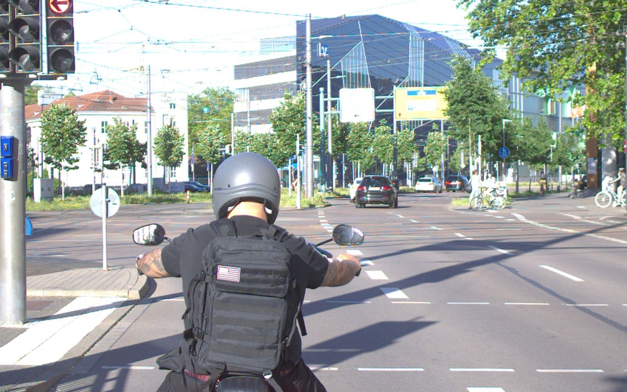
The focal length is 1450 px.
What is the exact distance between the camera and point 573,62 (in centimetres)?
6528

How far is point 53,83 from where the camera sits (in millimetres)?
13955

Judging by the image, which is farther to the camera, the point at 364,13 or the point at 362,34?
the point at 362,34

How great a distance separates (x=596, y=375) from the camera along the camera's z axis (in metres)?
11.2

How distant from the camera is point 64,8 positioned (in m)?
13.7

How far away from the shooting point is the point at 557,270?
22.7 meters

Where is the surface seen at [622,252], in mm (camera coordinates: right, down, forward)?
(5791, 1059, 27237)

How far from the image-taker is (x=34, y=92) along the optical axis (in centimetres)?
1407

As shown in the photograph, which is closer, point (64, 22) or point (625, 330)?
point (64, 22)

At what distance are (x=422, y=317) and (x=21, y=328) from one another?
4.33 meters

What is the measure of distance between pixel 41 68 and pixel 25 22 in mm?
458

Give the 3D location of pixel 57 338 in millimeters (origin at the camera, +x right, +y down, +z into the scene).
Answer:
(-2308, 1274, 13022)

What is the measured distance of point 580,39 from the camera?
215ft

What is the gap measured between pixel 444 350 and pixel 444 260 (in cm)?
1221

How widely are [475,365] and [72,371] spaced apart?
3.18 metres

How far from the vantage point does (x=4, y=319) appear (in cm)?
1458

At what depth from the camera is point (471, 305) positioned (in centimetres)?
1719

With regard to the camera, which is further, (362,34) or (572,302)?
(362,34)

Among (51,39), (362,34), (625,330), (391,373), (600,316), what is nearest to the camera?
(391,373)

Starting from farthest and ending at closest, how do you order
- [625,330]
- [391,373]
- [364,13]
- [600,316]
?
[364,13], [600,316], [625,330], [391,373]

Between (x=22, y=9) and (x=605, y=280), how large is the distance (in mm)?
10458

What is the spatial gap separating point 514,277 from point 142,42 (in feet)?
82.5

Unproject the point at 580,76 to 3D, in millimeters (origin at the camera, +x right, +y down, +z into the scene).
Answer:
(11776, -5226, 64090)
